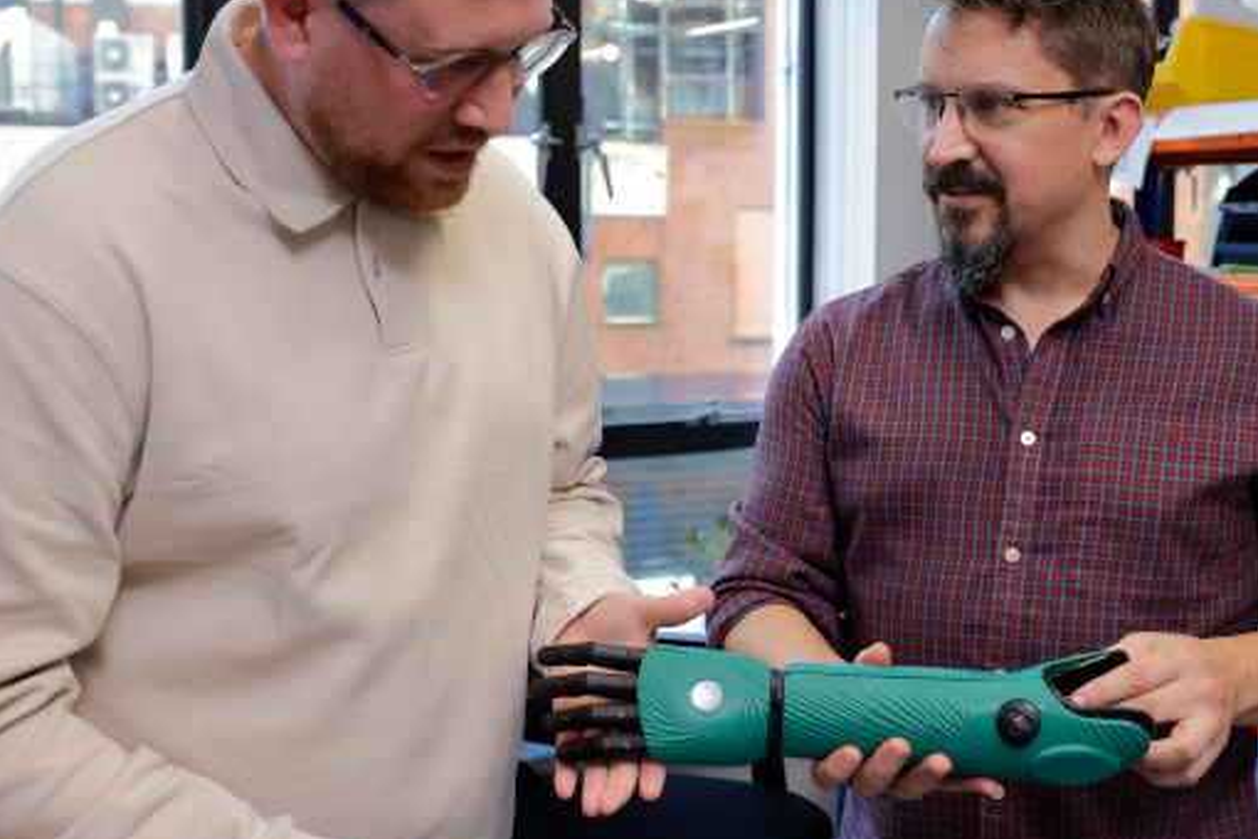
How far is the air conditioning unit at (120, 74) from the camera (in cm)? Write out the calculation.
Opposite edges: (104, 21), (104, 113)
Physical span ≈ 18.6 cm
Span in the image = 113 - 21 = 92 px
Focal length ≈ 1290 px
Depth = focal length × physical span / span in the image = 1290 × 18.6 / 92 = 260.8 cm
